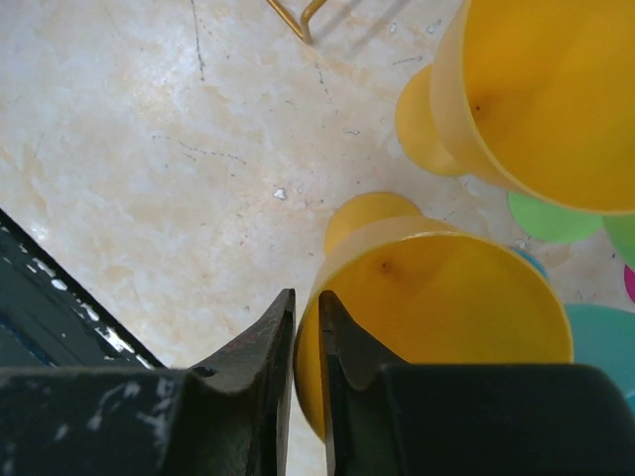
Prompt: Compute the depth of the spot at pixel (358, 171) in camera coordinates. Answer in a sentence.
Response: The scene depth at the spot at pixel (358, 171) is 265 mm.

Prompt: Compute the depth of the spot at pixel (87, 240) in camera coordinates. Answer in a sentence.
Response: The scene depth at the spot at pixel (87, 240) is 290 mm.

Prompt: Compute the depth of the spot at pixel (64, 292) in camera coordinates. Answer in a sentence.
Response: The scene depth at the spot at pixel (64, 292) is 299 mm.

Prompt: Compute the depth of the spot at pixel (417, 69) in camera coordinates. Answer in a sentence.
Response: The scene depth at the spot at pixel (417, 69) is 249 mm.

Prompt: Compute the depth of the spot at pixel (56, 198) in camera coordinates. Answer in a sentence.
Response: The scene depth at the spot at pixel (56, 198) is 285 mm.

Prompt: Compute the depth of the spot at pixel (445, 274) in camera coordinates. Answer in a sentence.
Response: The scene depth at the spot at pixel (445, 274) is 181 mm.

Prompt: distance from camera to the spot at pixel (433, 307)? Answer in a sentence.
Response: Looking through the camera, the spot at pixel (433, 307) is about 185 mm away.

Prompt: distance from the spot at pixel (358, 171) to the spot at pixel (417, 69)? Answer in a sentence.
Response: Measured point to point, the spot at pixel (358, 171) and the spot at pixel (417, 69) are 74 mm apart.

